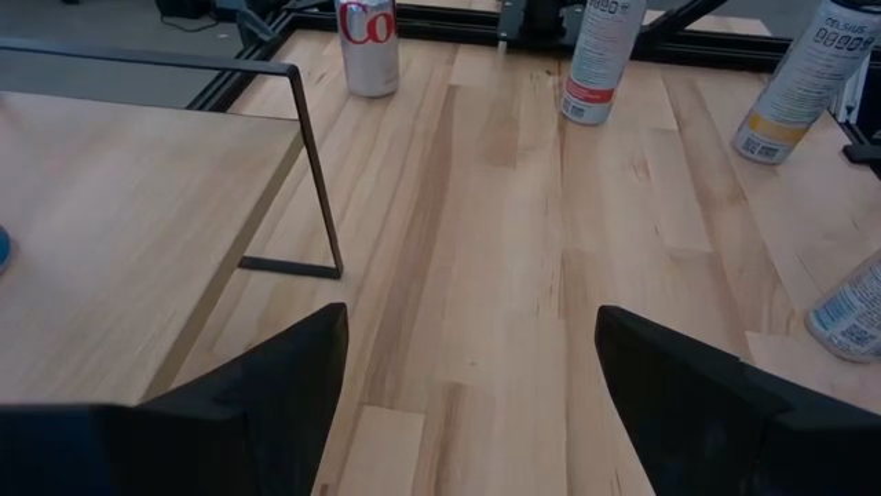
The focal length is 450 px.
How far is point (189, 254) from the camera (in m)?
0.192
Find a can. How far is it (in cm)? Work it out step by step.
Location: (830, 50)
Edge pixels: (783, 59), (834, 94)
Apparent size = √((834 - 783)² + (94 - 59)²) = 62 px
Physical size ≈ 5.5 cm
Depth = focal length · physical size / apparent size = 450 · 5.5 / 62 = 39.9 cm
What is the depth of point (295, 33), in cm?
65.4
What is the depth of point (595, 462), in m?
0.280
